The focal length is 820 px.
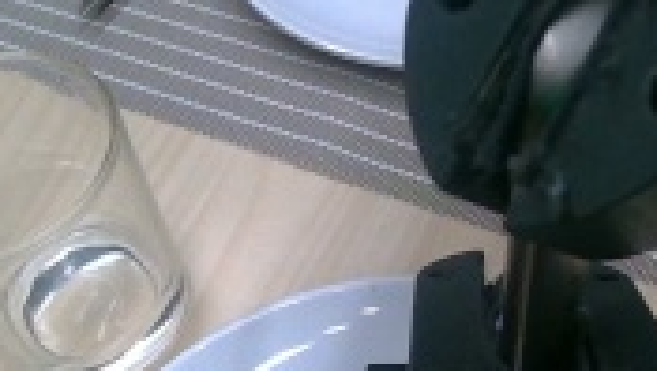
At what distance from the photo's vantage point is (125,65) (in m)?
0.369

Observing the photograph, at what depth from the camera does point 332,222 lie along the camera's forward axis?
0.303 meters

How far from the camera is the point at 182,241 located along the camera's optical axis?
308 mm

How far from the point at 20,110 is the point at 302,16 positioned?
129 mm

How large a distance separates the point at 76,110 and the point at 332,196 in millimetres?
96

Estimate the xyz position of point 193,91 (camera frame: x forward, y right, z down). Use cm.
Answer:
(35.4, -5.3, -3.7)

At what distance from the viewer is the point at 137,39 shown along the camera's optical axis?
378mm

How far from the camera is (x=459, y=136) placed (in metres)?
0.080

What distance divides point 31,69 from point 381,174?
0.124 m

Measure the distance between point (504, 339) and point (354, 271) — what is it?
0.655 feet

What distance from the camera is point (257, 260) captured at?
11.73 inches

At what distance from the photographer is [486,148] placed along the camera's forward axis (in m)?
0.079

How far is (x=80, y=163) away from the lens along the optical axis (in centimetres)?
28.1

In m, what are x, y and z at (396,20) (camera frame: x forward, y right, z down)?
(0.356, 0.030, -0.069)

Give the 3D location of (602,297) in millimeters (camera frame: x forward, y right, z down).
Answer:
(98, 34, 14)

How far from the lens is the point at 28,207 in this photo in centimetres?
29.3
